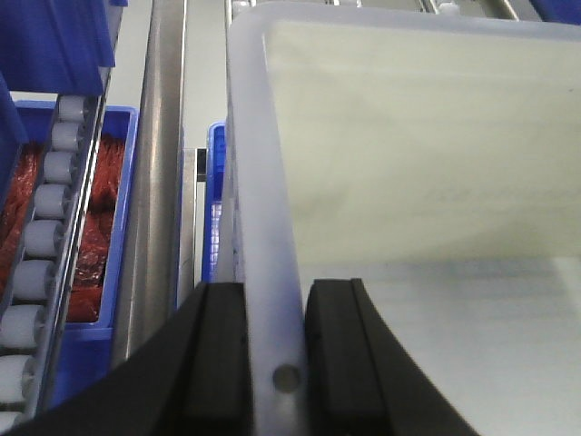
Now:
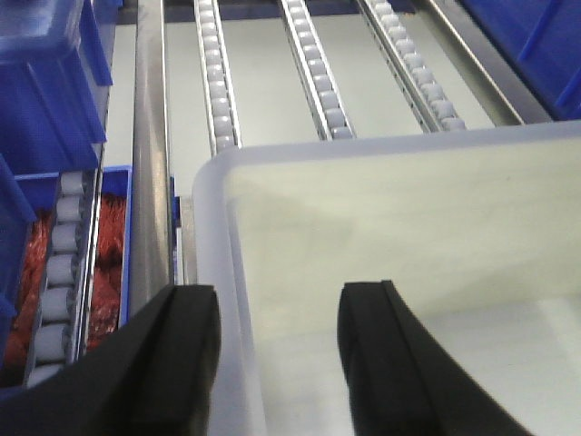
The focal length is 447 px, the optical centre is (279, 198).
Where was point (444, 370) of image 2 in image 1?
on the gripper
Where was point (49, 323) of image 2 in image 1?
[32, 259]
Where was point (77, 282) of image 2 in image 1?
[68, 216]
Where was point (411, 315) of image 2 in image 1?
on the gripper
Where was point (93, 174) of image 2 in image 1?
[95, 102]
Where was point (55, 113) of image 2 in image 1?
[62, 23]
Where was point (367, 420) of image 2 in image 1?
on the gripper
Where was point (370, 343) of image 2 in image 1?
on the gripper
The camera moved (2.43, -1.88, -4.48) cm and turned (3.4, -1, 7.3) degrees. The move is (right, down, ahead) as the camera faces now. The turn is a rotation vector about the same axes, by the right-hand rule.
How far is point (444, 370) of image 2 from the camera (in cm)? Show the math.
Same point in image 1: it moves with the camera, so can't triangulate
Depth ~ 7.9 cm
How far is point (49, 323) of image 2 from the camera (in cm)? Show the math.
Same point in image 1: (32, 259)
Lens distortion: small
Without the rotation = (32, 259) rotated by (-3.4, 1, -7.3) degrees = (51, 316)
Parallax in y = 316 - 323 = -7 px, too small to triangulate
Depth ~ 41.1 cm
